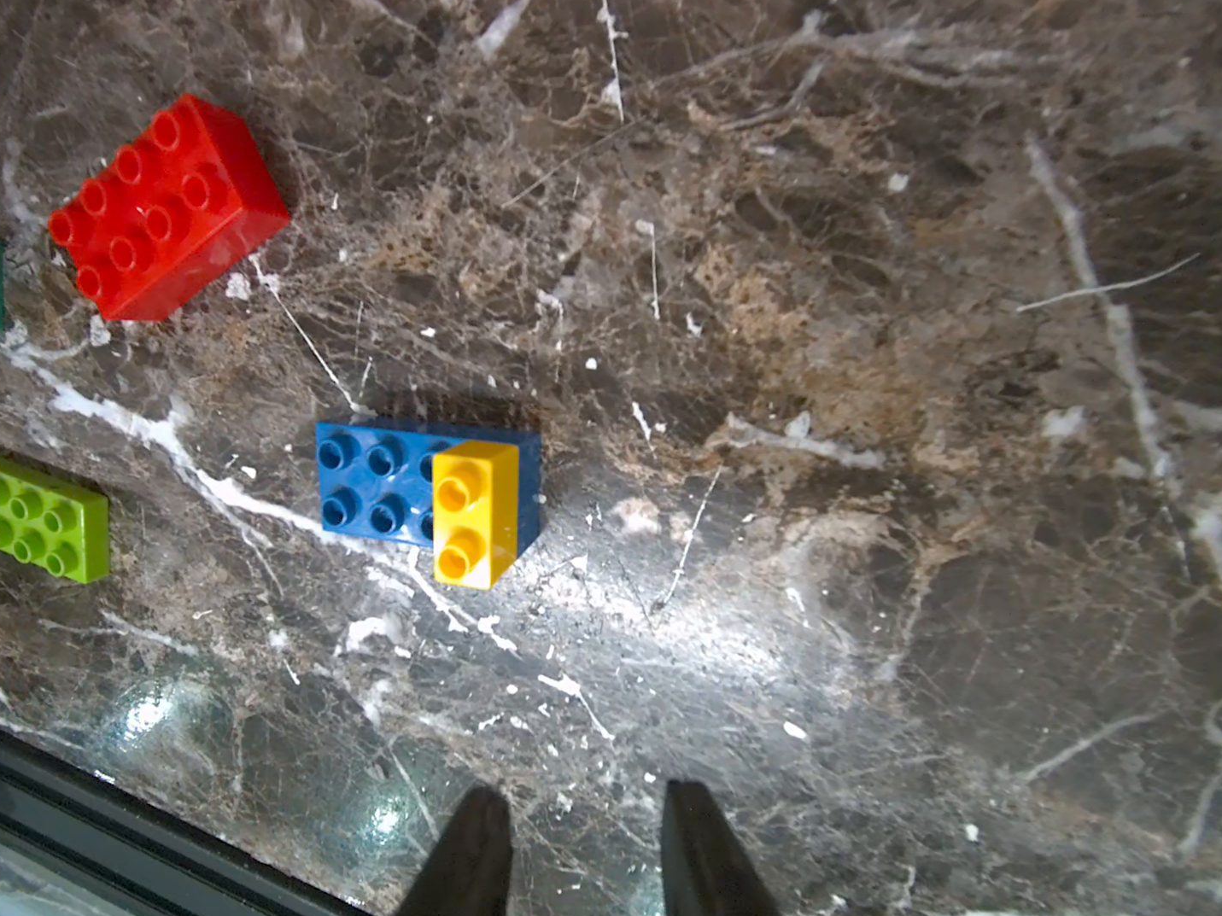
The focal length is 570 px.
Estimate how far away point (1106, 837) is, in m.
0.16
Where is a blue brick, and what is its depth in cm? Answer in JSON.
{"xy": [375, 459], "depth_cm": 16.5}
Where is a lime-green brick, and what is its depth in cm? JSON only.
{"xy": [21, 513], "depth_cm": 21.7}
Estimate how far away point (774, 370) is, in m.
0.15
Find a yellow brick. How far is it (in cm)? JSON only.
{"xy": [477, 470], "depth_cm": 13.9}
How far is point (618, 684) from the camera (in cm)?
18.7
